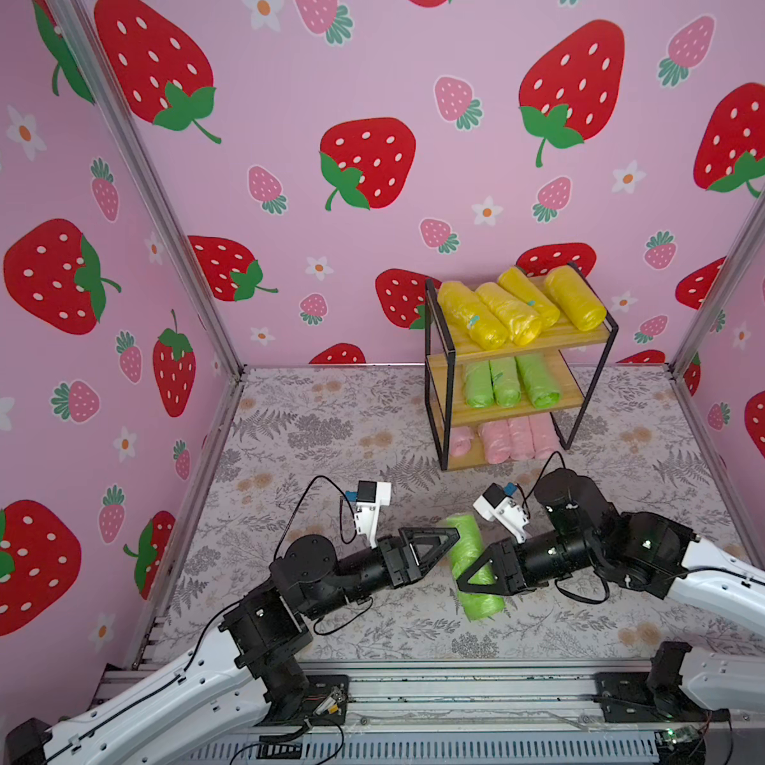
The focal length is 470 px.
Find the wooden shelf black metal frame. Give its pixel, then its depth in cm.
(513, 405), 91.4 cm
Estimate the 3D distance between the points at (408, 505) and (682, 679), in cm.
54.8
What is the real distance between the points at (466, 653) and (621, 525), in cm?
40.5
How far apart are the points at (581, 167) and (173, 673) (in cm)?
101.0
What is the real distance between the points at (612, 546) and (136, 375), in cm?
85.7
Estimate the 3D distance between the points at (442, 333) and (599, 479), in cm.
50.4
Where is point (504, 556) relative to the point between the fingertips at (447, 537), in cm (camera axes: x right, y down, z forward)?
7.2, 1.1, -4.6
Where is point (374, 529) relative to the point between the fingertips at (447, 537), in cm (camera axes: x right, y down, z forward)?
-9.7, -2.1, -3.7
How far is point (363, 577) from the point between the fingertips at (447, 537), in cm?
13.0
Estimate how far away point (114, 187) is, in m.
0.81
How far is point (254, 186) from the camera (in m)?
0.91
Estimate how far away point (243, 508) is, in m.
0.98
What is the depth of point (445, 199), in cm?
93.3
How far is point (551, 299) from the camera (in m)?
0.84
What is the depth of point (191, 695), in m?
0.48
